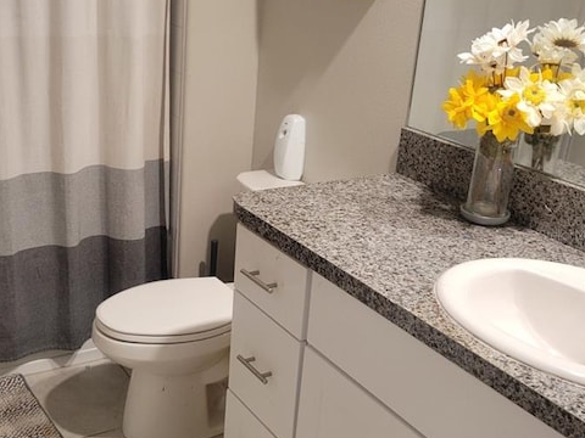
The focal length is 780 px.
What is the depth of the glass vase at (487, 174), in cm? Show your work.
Endpoints: (503, 142), (481, 226)
Physical span: about 18.2 cm
Apparent span = sqrt((503 - 481)^2 + (226 - 142)^2) = 87 px
Depth = focal length * physical span / apparent span = 780 * 18.2 / 87 = 163.2 cm
